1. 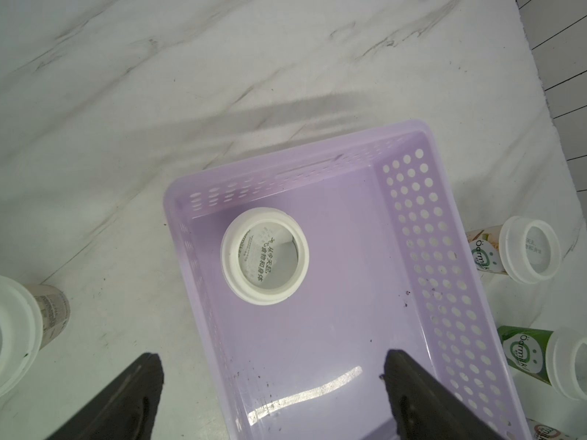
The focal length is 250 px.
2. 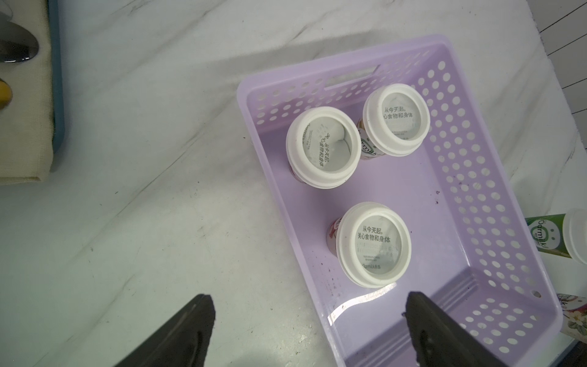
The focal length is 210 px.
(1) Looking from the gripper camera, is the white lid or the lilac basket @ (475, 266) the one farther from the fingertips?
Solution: The lilac basket
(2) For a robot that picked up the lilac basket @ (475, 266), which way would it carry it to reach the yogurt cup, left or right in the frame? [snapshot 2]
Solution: Left
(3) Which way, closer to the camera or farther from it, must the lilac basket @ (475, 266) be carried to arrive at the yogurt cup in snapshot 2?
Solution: Closer
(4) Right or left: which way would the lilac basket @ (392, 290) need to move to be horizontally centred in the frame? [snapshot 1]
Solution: Left
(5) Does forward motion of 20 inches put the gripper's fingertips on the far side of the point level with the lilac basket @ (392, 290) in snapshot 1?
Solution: Yep
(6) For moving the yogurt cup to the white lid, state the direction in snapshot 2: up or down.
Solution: Up
